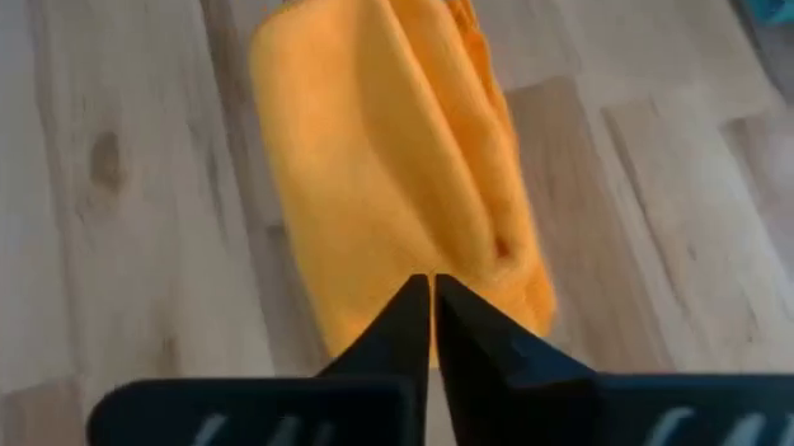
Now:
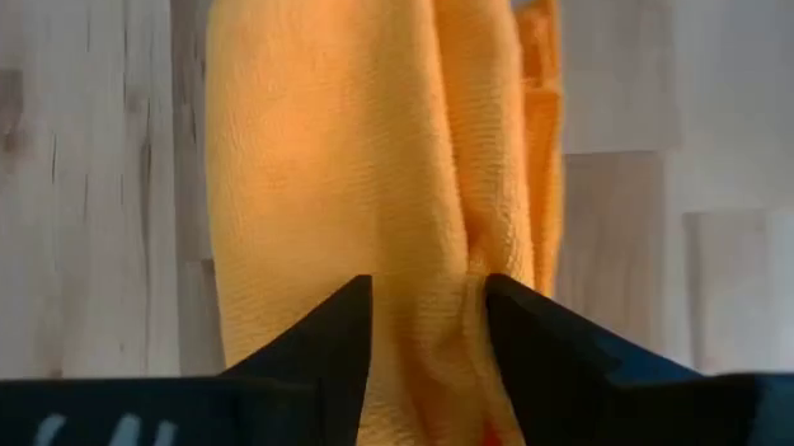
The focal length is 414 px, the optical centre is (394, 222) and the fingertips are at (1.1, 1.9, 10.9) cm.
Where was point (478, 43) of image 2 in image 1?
[424, 17]
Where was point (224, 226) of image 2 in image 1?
[291, 194]
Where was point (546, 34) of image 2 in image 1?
[463, 4]
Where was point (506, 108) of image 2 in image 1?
[454, 56]
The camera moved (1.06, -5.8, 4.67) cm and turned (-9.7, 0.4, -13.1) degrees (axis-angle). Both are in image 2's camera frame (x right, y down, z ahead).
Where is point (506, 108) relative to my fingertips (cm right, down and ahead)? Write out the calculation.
Same point in image 1: (454, 56)
Lens distortion: small
With the camera's turn undone = (454, 56) rotated by (9.7, -0.4, 13.1) degrees = (504, -11)
Disparity in y = -11 − 108 = -119 px
Pixels from centre = -11 − 222 = -233 px
Depth = (focal length × move down − pixels from centre × move ahead) / disparity = (414 × (-5.8) − (-233) × 4.67) / (-119) = (-2401.2 − (-1088.11)) / (-119) = -1313.09 / (-119) = 11.0 cm
Right of the camera = (x − centre x) × depth / focal length = (506 − 394) × 11.0 / 414 = 3.0 cm
Down from the camera = (y − centre y) × depth / focal length = (108 − 222) × 11.0 / 414 = -3.0 cm
Offset = (right, down, depth) − fingertips = (3.0, -3.0, 11.0) − (1.1, 1.9, 10.9) = (1.9, -4.9, 0.1) cm
Would closing now pinch that exact spot? no
